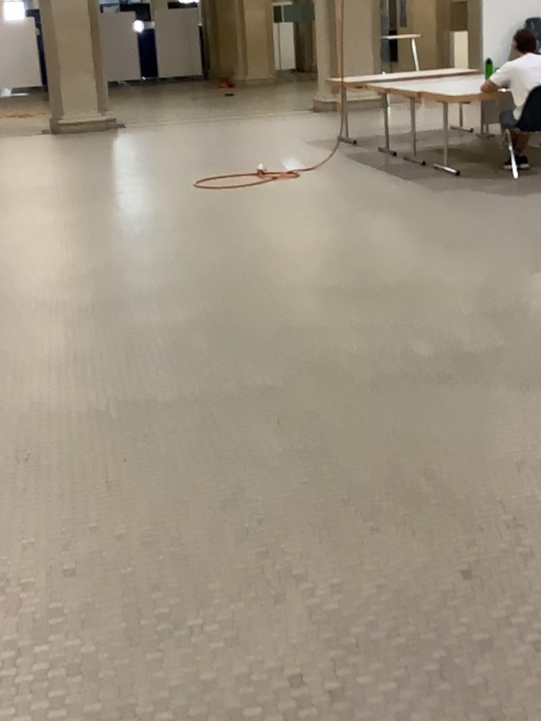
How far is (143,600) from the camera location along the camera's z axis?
2.89 m

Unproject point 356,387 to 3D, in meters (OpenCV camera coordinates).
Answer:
(0.35, 0.11, 4.30)

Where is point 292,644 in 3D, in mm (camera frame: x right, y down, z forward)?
(53, 693, 2657)

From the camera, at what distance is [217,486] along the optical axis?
3517 millimetres

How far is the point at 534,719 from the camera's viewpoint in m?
2.34

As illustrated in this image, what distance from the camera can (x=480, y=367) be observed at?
4.43m

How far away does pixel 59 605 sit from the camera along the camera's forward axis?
2886 millimetres

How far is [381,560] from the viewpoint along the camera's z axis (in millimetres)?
3007

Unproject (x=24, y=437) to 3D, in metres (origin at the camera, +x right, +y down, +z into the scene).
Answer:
(-0.94, 0.29, 4.02)

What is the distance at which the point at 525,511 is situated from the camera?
3.22 m

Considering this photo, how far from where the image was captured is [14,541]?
10.6 feet

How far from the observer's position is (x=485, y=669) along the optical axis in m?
2.51
